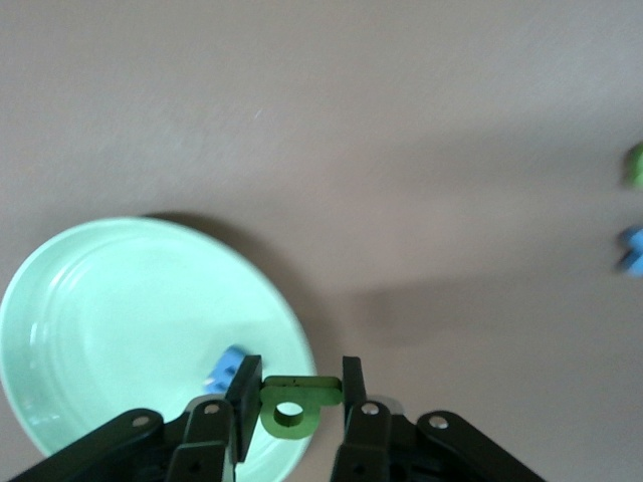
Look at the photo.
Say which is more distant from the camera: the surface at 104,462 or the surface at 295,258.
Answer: surface at 295,258
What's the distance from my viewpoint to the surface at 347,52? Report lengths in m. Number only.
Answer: 0.202
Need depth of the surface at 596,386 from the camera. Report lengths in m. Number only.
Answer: 0.230
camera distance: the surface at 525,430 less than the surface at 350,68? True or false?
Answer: false
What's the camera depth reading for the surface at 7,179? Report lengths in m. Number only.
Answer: 0.240
